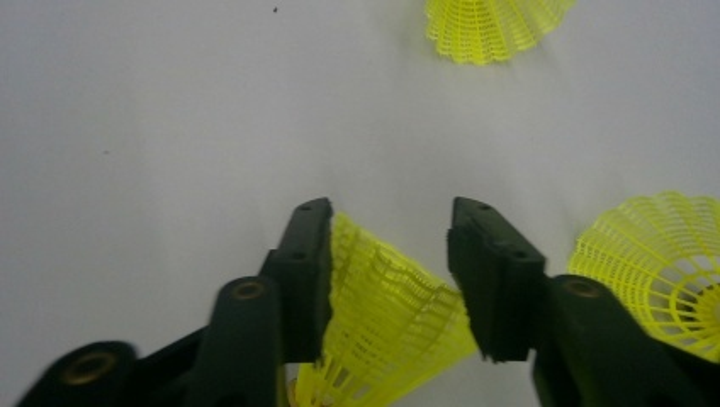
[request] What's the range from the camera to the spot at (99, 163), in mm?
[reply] 143
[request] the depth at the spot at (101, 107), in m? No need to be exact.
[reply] 0.15
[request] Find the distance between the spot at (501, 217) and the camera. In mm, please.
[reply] 88
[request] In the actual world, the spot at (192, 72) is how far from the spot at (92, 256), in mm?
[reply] 84
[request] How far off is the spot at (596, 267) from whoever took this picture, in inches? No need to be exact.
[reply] 6
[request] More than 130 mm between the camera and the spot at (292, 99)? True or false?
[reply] True
